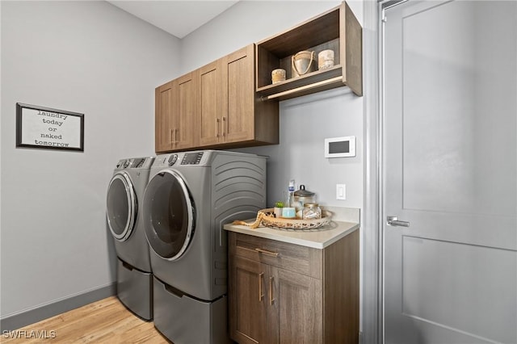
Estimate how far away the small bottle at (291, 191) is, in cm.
182.1
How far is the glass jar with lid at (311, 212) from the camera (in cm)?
161.5
